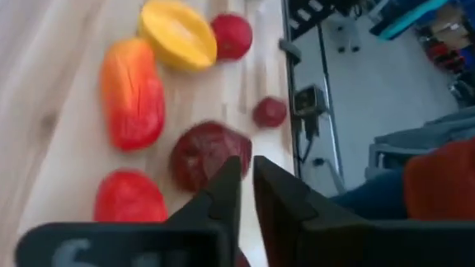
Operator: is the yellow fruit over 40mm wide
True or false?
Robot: true
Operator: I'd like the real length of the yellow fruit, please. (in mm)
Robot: about 98mm
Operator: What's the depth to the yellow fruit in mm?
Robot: about 302mm
